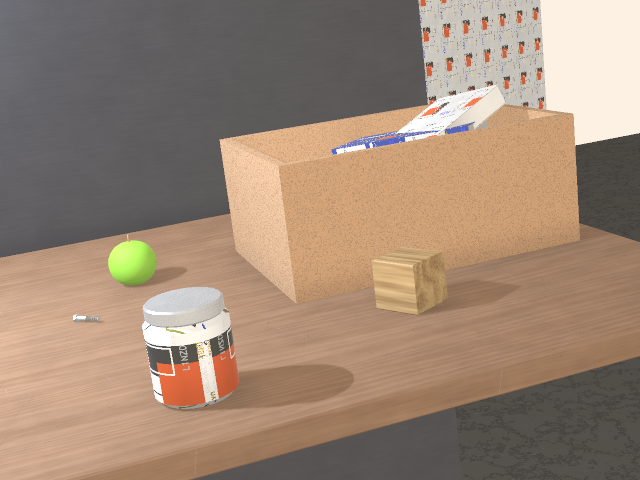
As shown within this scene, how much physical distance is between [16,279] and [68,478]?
2.282ft

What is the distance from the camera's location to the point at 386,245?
1163 mm

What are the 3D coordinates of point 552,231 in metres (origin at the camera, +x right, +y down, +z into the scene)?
(0.306, -0.011, 1.238)

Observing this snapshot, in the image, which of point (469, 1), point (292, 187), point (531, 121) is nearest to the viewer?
point (292, 187)

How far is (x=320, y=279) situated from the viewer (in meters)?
1.14

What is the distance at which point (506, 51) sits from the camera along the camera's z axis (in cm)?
573.6

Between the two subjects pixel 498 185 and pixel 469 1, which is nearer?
pixel 498 185

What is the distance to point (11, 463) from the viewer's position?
81.3cm

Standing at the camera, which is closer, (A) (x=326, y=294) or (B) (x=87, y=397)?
(B) (x=87, y=397)

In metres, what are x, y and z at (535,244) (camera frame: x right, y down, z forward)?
(0.282, 0.006, 1.234)

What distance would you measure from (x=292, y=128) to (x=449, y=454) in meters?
0.87

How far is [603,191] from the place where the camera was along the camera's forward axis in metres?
5.18

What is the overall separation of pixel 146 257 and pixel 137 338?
0.21 meters

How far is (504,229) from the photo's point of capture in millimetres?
1214

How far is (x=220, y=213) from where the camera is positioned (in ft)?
5.47

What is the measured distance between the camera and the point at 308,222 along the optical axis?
1123 millimetres

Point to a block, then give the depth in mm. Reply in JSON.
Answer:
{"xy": [410, 280], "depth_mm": 1041}

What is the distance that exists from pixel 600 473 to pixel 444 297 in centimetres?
148.4
